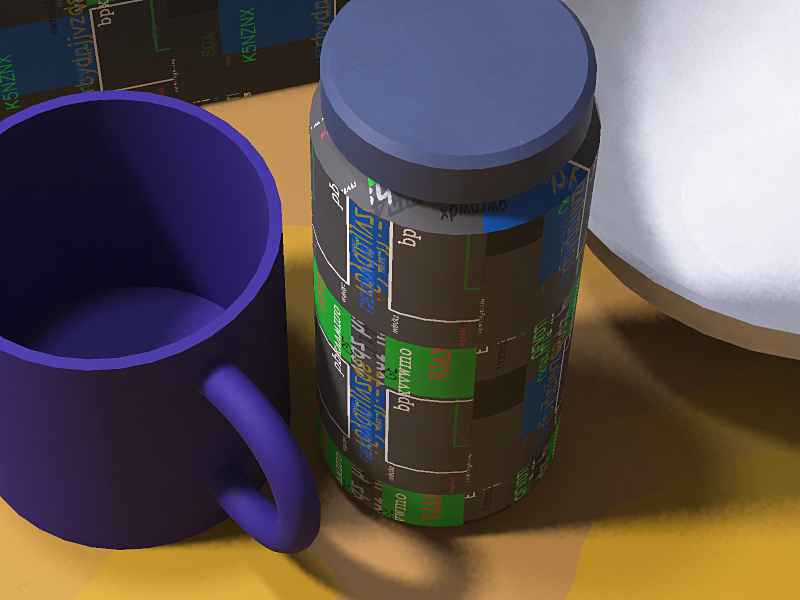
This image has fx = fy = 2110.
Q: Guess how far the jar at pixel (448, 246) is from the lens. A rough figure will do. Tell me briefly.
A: 17 inches from the camera.
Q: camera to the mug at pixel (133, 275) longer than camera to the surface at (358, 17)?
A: yes
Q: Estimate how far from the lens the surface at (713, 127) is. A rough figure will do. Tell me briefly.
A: Its depth is about 24 inches.
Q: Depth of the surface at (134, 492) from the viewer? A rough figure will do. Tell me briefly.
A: Around 20 inches.
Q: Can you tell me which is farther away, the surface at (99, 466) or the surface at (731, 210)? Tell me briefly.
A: The surface at (731, 210).
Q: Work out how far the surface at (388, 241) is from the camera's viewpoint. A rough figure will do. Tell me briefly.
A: Approximately 17 inches.
